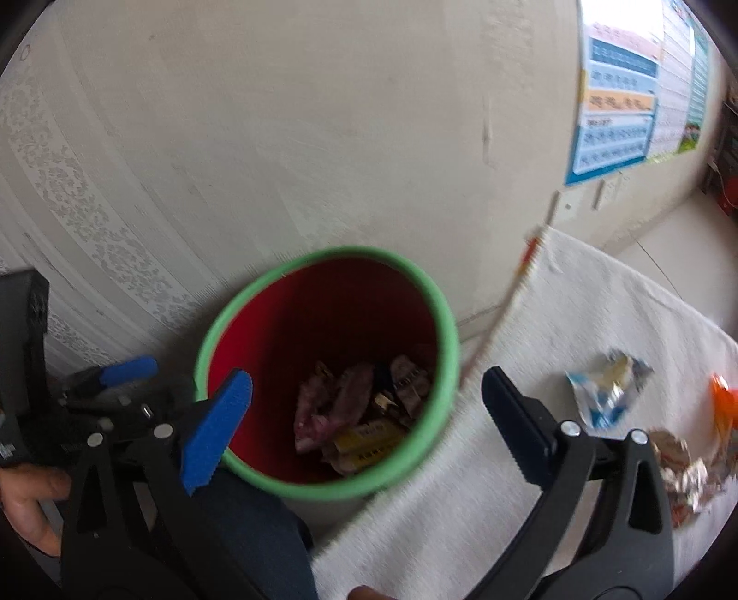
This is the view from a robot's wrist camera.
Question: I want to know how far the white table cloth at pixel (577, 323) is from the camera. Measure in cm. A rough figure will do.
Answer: 21 cm.

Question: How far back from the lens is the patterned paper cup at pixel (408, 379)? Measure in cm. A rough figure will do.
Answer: 38 cm.

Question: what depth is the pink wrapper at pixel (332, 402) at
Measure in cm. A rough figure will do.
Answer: 40 cm.

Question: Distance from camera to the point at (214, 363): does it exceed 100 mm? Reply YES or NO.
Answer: YES.

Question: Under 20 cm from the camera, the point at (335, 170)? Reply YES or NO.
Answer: NO.

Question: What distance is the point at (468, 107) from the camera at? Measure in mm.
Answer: 258 mm.

